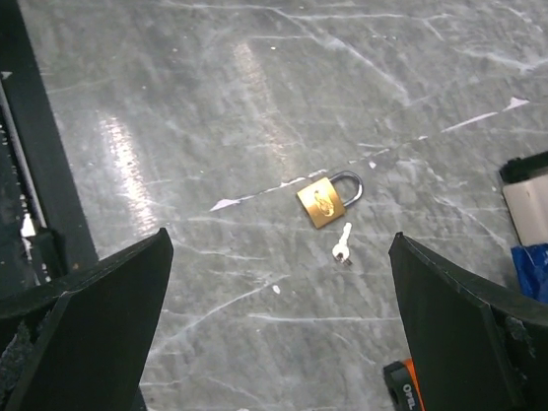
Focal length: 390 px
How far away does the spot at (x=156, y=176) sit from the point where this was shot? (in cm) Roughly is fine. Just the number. 34
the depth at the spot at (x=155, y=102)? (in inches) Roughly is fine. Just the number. 14
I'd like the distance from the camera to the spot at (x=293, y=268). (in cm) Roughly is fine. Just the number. 34
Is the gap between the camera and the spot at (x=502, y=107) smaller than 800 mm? yes
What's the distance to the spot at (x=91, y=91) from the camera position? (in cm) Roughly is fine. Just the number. 35
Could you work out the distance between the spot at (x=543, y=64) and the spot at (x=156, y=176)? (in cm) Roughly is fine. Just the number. 39
